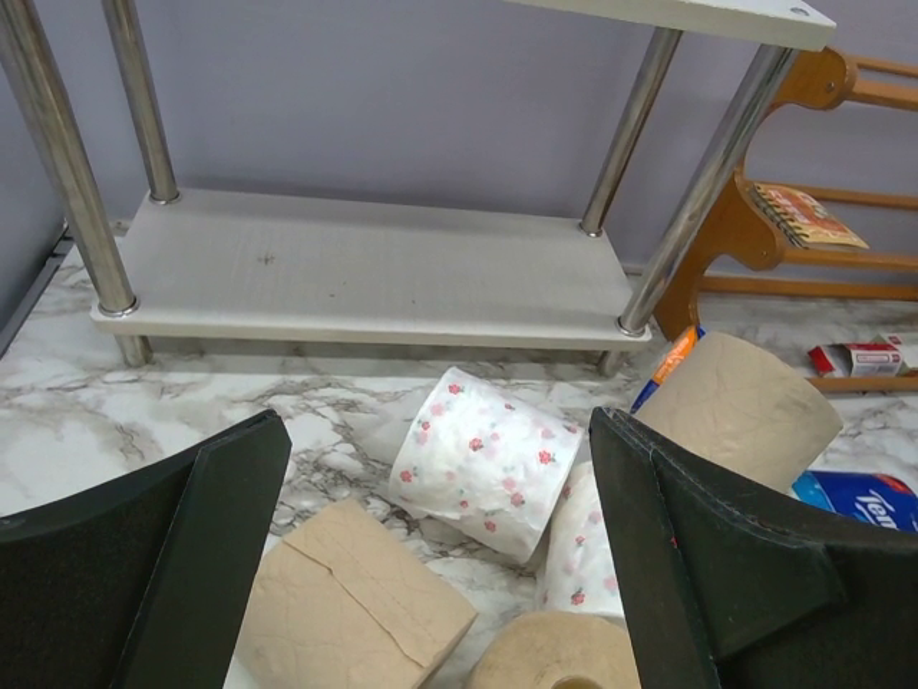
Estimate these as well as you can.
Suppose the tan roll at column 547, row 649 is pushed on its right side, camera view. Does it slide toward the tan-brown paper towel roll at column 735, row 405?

no

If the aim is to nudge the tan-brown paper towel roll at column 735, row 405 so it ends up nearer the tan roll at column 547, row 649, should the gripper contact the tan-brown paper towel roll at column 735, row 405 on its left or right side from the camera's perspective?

right

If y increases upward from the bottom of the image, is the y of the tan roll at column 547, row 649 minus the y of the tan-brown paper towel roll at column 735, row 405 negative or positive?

negative

